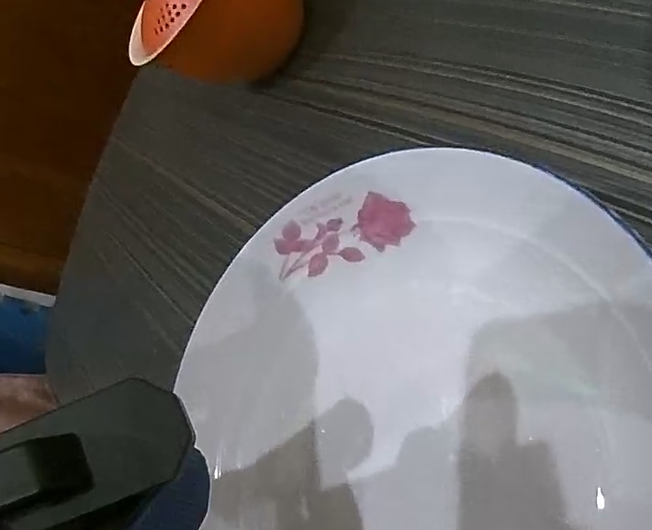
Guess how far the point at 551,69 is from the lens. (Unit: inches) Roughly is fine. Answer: Approximately 7 inches
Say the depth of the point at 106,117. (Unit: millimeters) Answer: Approximately 945 millimeters
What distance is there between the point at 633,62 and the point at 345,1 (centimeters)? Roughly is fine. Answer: Approximately 17 centimeters
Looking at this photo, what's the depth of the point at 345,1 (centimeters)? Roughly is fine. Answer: Approximately 28 centimeters
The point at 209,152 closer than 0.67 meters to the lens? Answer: Yes
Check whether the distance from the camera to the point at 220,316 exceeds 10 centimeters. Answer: Yes
